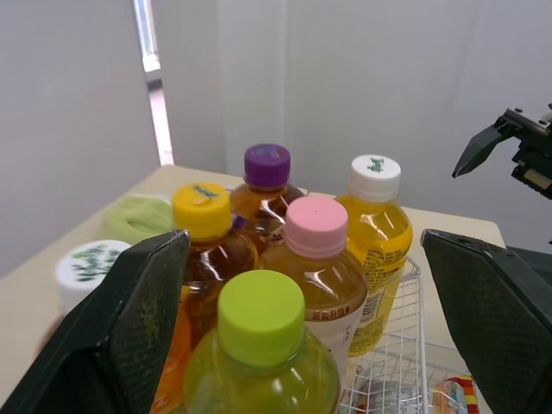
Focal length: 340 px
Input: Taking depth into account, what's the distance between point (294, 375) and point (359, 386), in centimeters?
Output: 27.6
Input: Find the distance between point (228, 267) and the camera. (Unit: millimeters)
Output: 178
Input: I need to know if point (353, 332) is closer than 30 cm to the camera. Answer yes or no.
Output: yes
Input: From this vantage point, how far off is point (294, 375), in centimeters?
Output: 11.1
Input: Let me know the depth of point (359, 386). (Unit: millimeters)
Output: 342
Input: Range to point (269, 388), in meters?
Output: 0.108
